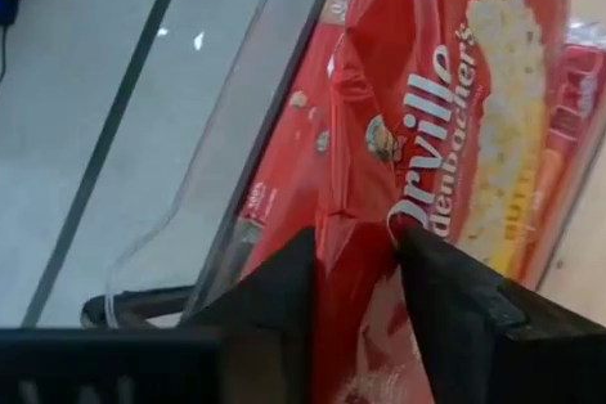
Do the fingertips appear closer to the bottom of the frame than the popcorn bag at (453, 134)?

yes

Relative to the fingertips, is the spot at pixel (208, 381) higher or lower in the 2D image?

lower

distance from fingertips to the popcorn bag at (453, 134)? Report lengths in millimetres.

39 mm

